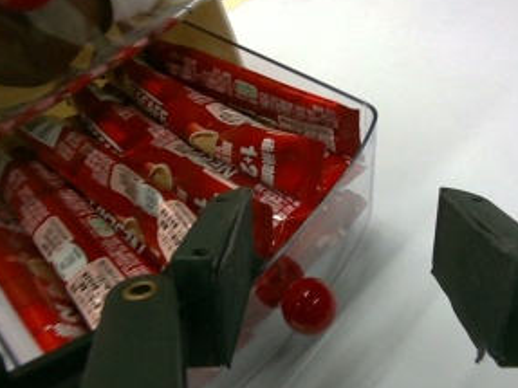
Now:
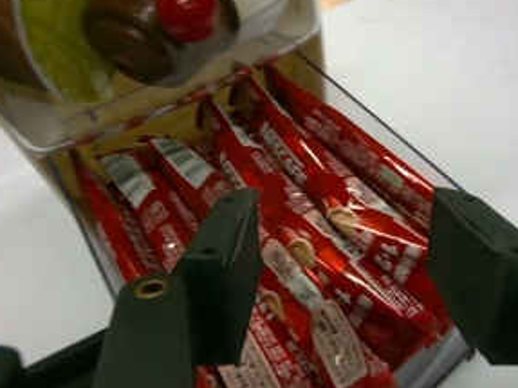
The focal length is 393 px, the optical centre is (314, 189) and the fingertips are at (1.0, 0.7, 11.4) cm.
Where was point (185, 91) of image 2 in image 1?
[58, 83]
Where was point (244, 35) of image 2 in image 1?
[123, 9]
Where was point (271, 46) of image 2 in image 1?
[159, 18]
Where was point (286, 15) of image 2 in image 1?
out of view
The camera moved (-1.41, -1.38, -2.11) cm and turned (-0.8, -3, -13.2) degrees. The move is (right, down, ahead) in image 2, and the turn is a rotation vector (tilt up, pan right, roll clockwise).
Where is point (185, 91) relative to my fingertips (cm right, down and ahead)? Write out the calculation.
Match in image 1: (58, 83)
Lens distortion: small
Without the rotation = (58, 83) rotated by (0.8, 3, 13.2) degrees = (115, 28)
Disparity in x = 115 - 185 = -70 px
Pixels from centre = 115 - 314 = -199 px
Depth = (focal length * move right - pixels from centre * move ahead) / disparity = (393 * (-1.41) - (-199) * (-2.11)) / (-70) = (-554.13 - 419.89) / (-70) = -974.02 / (-70) = 13.9 cm
Right of the camera = (x - centre x) * depth / focal length = (185 - 314) * 13.9 / 393 = -4.6 cm
Down from the camera = (y - centre y) * depth / focal length = (91 - 189) * 13.9 / 393 = -3.5 cm
Offset = (right, down, depth) - fingertips = (-4.6, -3.5, 13.9) - (1.0, 0.7, 11.4) = (-5.6, -4.2, 2.5) cm
Between the fingers? no
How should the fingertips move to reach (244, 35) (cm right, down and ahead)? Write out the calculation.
Match in image 1: (123, 9)
Lens distortion: small
Without the rotation = (123, 9) rotated by (0.8, 3, 13.2) degrees = (192, -30)
Disparity in y = -30 - 35 = -65 px
Pixels from centre = -30 - 189 = -219 px
Depth = (focal length * move down - pixels from centre * move ahead) / disparity = (393 * (-1.38) - (-219) * (-2.11)) / (-65) = (-542.34 - 462.09) / (-65) = -1004.43 / (-65) = 15.5 cm
Right of the camera = (x - centre x) * depth / focal length = (244 - 314) * 15.5 / 393 = -2.8 cm
Down from the camera = (y - centre y) * depth / focal length = (35 - 189) * 15.5 / 393 = -6.1 cm
Offset = (right, down, depth) - fingertips = (-2.8, -6.1, 15.5) - (1.0, 0.7, 11.4) = (-3.8, -6.8, 4.1) cm
Between the fingers? no
